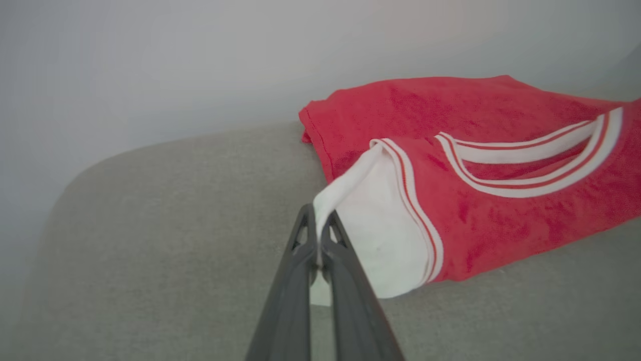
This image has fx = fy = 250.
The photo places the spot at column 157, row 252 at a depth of two hundred thirty millimetres.
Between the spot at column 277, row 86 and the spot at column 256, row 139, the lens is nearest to the spot at column 256, row 139.
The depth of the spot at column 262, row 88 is three hundred eighty-seven millimetres.
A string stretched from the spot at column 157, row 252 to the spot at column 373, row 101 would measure two hundred eighty-four millimetres.
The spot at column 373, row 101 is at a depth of three hundred two millimetres.
